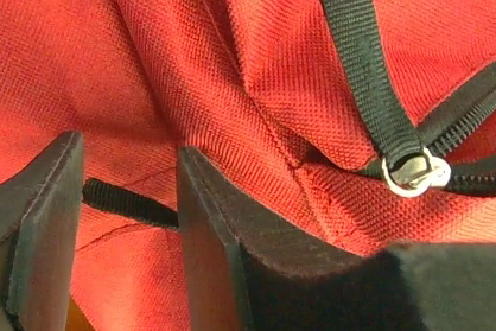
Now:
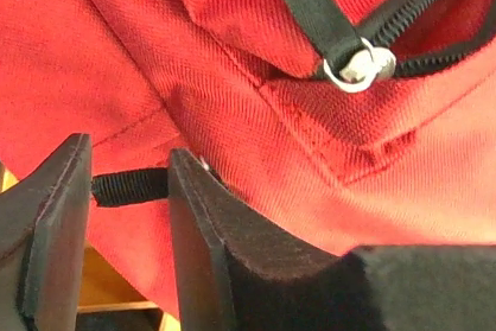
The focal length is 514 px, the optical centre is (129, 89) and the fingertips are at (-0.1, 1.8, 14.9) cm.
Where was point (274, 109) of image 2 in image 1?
[305, 193]
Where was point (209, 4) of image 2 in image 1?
[267, 77]
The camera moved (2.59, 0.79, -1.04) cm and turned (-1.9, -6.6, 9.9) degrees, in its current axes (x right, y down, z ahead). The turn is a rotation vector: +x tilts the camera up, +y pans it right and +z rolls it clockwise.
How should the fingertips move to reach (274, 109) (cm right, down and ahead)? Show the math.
Match in image 1: (305, 193)
Lens distortion: small
With the camera's turn undone = (305, 193) rotated by (1.9, 6.6, -9.9) degrees = (388, 142)
Shift in x = 388 - 274 = 114 px
Pixels from centre = 388 - 129 = 259 px
Depth = (focal length * move right - pixels from centre * move ahead) / shift = (514 * 2.59 - 259 * (-1.04)) / 114 = (1331.26 - (-269.36)) / 114 = 1600.62 / 114 = 14.0 cm
Right of the camera = (x - centre x) * depth / focal length = (274 - 129) * 14.0 / 514 = 3.9 cm
Down from the camera = (y - centre y) * depth / focal length = (109 - 89) * 14.0 / 514 = 0.5 cm
From the fingertips = (right, down, depth) - fingertips = (3.9, 0.5, 14.0) - (-0.1, 1.8, 14.9) = (4.0, -1.3, -0.9) cm
Between the fingers? maybe
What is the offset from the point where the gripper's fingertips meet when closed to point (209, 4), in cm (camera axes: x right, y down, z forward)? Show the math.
Match in image 1: (267, 77)
Lens distortion: small
With the camera's turn undone = (267, 77) rotated by (1.9, 6.6, -9.9) degrees = (327, 29)
Shift in x = 327 - 209 = 118 px
Pixels from centre = 327 - 129 = 198 px
Depth = (focal length * move right - pixels from centre * move ahead) / shift = (514 * 2.59 - 198 * (-1.04)) / 118 = (1331.26 - (-205.92)) / 118 = 1537.18 / 118 = 13.0 cm
Right of the camera = (x - centre x) * depth / focal length = (209 - 129) * 13.0 / 514 = 2.0 cm
Down from the camera = (y - centre y) * depth / focal length = (4 - 89) * 13.0 / 514 = -2.1 cm
From the fingertips = (right, down, depth) - fingertips = (2.0, -2.1, 13.0) - (-0.1, 1.8, 14.9) = (2.1, -3.9, -1.9) cm
Between the fingers? no
